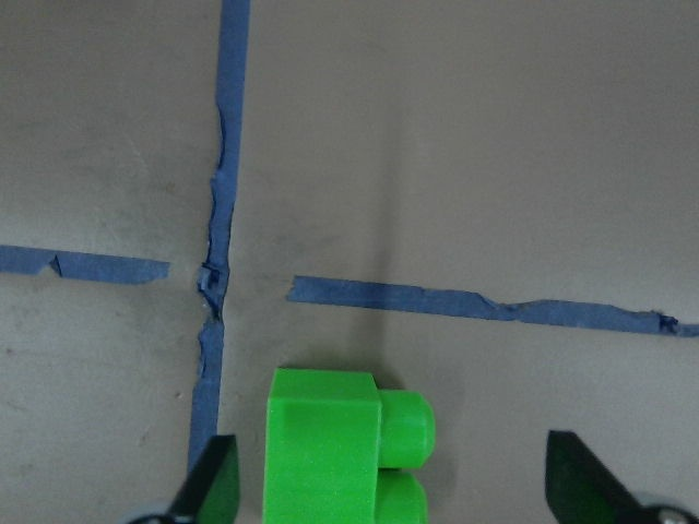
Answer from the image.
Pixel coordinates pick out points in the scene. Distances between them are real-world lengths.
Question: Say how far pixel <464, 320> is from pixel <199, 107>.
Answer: approximately 127 millimetres

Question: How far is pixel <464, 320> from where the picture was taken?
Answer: approximately 197 millimetres

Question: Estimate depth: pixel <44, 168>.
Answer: approximately 183 millimetres

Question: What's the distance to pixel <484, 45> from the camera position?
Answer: approximately 186 millimetres

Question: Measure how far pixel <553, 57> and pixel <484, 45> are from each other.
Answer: approximately 26 millimetres

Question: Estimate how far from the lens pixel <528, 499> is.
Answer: approximately 206 millimetres

